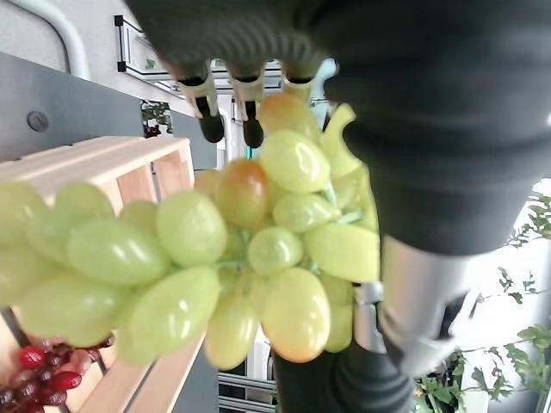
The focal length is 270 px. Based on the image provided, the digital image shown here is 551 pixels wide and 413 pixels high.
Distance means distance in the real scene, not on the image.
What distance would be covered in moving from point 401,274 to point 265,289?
0.166ft

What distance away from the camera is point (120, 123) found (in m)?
0.47

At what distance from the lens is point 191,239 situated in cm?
9.2

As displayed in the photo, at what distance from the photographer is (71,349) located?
12.61 inches

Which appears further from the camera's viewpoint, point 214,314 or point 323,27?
point 214,314

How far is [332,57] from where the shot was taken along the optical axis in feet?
0.20

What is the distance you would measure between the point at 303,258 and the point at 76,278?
0.08m

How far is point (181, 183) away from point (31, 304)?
1.395ft

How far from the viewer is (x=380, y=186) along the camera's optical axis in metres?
0.07

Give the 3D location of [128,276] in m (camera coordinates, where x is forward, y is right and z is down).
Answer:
(0.088, -0.050, 0.018)

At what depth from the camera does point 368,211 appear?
124mm

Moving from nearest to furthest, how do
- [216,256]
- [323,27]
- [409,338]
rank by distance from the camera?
[323,27] < [409,338] < [216,256]

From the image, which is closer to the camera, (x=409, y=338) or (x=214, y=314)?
(x=409, y=338)

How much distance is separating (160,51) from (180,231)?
55 millimetres

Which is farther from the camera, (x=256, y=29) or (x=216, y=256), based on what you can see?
(x=216, y=256)

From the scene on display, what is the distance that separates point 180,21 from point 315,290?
0.09 m

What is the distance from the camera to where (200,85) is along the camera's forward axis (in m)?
0.12

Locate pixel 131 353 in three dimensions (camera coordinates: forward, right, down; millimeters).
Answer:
(87, -48, 42)

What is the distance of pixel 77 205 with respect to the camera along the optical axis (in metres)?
0.10

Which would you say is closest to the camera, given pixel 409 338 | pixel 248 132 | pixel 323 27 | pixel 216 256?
pixel 323 27

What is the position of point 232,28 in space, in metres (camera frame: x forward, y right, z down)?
(0.070, -0.013, -0.050)

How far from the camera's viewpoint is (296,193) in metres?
0.11

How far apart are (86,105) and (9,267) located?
1.318 ft
